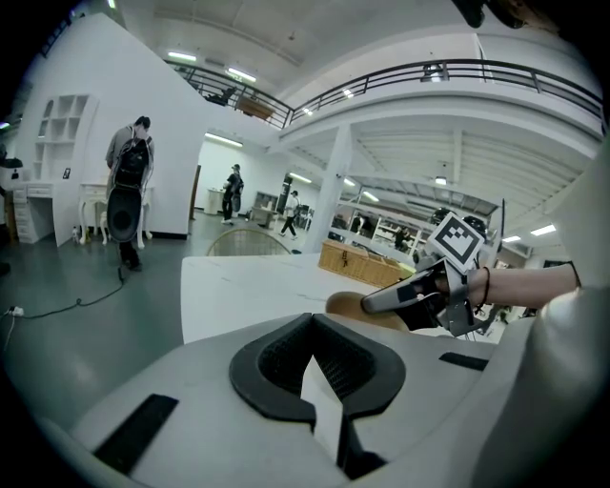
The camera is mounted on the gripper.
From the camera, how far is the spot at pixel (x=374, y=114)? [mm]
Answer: 1463 millimetres or so.
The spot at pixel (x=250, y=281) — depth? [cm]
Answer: It's roughly 33.3 centimetres from the lens.
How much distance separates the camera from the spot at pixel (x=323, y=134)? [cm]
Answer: About 238.0 centimetres from the camera.
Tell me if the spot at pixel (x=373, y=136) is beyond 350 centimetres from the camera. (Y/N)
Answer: N
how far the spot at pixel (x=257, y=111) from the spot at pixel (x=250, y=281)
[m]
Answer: They're about 4.585 metres apart.
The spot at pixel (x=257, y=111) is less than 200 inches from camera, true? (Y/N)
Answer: Y
